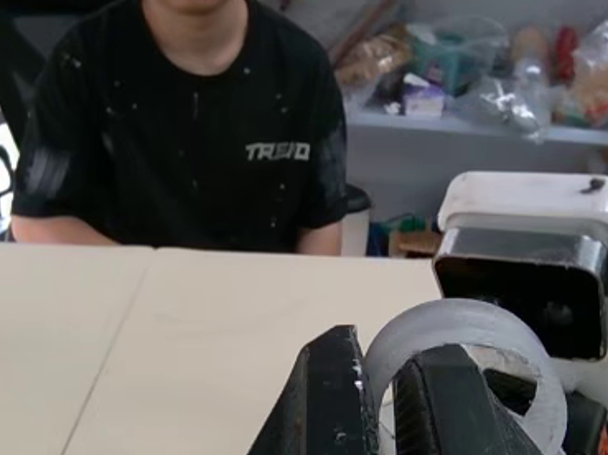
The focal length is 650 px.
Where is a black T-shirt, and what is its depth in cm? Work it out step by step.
Pixel: (150, 150)
Edge pixels: (31, 115), (345, 129)
Size in the image = sqrt((345 - 31)^2 + (129 - 115)^2) = 314 px
Real size ≈ 43.5 cm
Distance = focal length * real size / size in the image = 650 * 43.5 / 314 = 90.0 cm
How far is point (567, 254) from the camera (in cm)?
14.8
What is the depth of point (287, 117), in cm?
90.2
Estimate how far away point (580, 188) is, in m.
0.159
